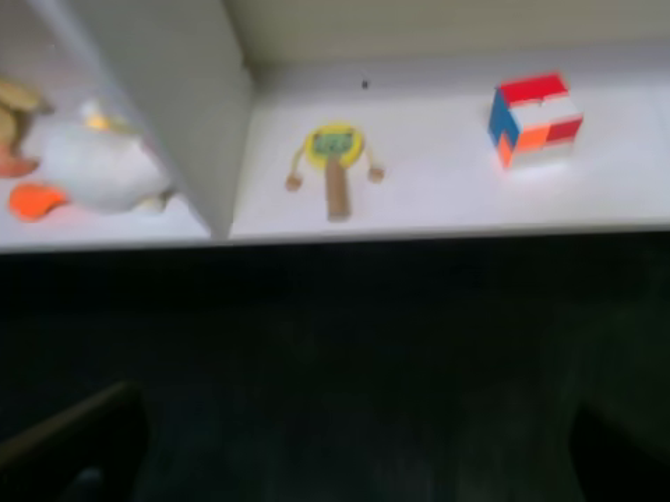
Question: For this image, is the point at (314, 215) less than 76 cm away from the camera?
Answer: Yes.

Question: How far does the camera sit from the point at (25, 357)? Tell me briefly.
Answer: The camera sees the point at (25, 357) at a depth of 45 cm.

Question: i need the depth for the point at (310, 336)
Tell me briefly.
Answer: From where the picture was taken, the point at (310, 336) is about 42 cm away.

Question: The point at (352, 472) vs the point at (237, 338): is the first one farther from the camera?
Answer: No.

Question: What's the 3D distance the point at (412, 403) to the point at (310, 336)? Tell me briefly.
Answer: The point at (412, 403) and the point at (310, 336) sit about 11 cm from each other.

